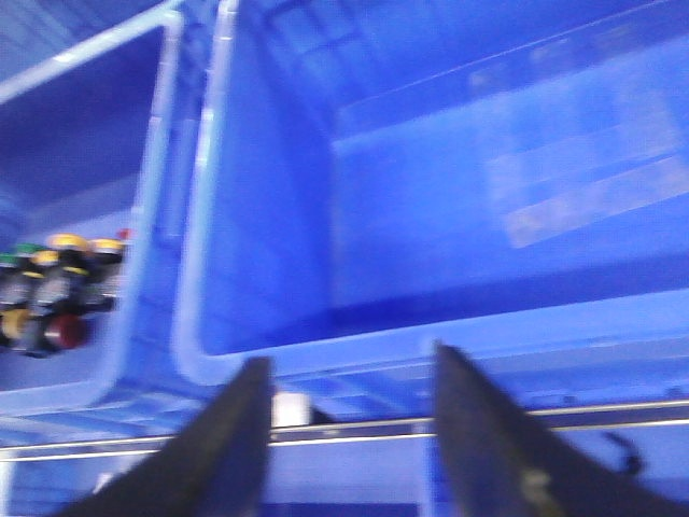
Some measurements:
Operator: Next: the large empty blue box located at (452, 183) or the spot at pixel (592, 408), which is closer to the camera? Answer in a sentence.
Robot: For the large empty blue box located at (452, 183) versus the spot at pixel (592, 408), closer to the camera is the spot at pixel (592, 408).
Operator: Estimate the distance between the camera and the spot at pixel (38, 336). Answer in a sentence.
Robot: The camera is separated from the spot at pixel (38, 336) by 512 millimetres.
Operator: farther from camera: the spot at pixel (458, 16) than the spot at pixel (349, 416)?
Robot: Yes.
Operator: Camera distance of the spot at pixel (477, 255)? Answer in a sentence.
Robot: The depth of the spot at pixel (477, 255) is 398 millimetres.
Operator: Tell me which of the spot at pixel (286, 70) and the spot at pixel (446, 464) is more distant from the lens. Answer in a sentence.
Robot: Comparing the spot at pixel (446, 464) and the spot at pixel (286, 70), the more distant object is the spot at pixel (286, 70).
